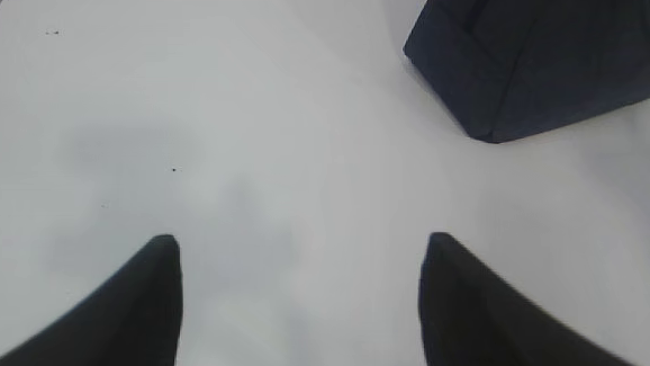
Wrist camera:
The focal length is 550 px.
### Is the lunch bag at (543, 11) less than 0.2 m from where the fingers end?
no

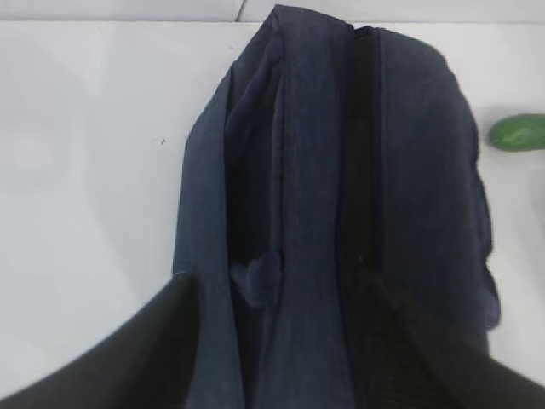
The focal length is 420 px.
### Is the cucumber at (518, 132) less than 0.2 m from where the fingers end?
no

